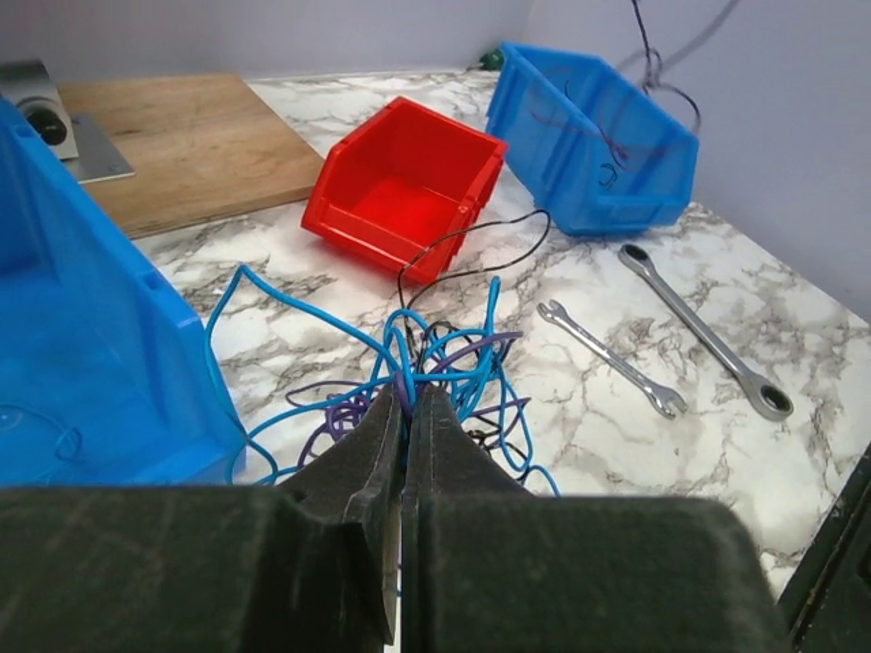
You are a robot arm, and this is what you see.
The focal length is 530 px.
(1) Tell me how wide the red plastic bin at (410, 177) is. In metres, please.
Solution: 0.126 m.
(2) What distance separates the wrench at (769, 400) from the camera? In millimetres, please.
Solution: 470 mm.
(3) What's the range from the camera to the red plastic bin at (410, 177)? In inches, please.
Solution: 21.9 in.
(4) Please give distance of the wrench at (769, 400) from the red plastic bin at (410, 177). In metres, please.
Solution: 0.402 m.
